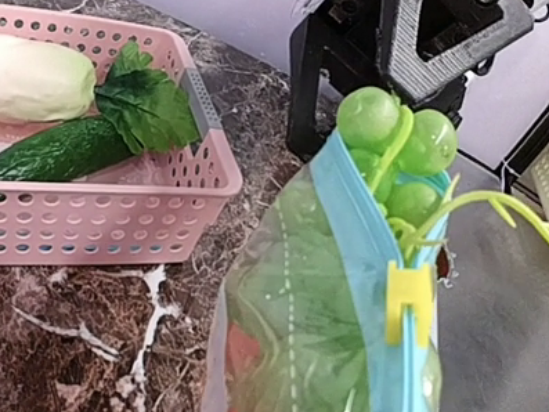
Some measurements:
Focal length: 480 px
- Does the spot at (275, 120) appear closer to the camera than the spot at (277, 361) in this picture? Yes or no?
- no
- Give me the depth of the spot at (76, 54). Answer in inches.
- 12.8 inches
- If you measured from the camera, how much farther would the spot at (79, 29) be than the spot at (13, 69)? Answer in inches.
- 2.8 inches
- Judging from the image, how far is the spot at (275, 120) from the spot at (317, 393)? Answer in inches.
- 19.1 inches
